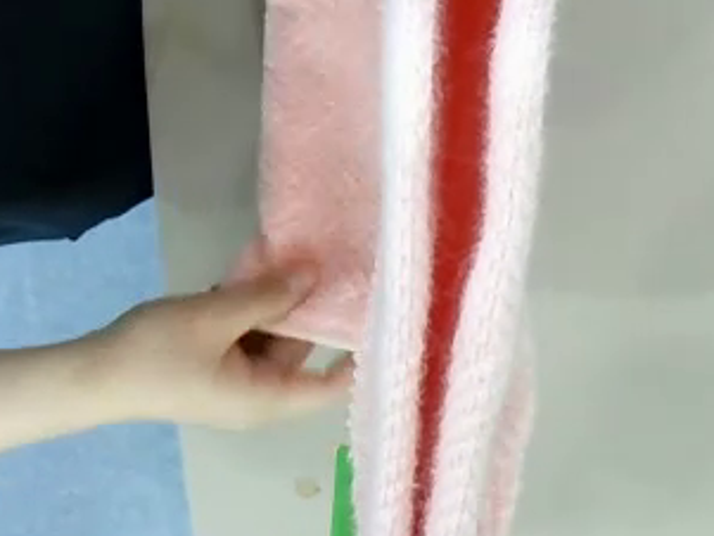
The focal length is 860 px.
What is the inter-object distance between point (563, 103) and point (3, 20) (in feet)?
1.115

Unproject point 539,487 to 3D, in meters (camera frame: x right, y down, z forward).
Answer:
(0.124, 0.150, 0.567)

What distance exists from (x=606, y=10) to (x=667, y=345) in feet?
0.693

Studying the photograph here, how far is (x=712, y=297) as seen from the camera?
1.648ft

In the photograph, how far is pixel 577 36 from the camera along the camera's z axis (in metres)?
0.491

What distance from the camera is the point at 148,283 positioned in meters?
1.665

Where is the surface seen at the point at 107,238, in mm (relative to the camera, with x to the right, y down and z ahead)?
(-497, -59, 1670)

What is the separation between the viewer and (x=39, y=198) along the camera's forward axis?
0.542 meters

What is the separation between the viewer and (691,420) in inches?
20.64

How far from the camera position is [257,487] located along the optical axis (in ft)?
2.081

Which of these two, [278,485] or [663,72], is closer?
[663,72]

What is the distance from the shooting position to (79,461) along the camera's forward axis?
1.838 meters

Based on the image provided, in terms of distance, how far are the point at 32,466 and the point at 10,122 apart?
5.247 feet

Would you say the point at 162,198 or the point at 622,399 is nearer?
the point at 622,399

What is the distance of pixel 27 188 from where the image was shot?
526mm

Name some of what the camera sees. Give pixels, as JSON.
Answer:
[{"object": "towel", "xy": [425, 160]}]

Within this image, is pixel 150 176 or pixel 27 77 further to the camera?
pixel 150 176

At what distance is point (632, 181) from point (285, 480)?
1.077ft
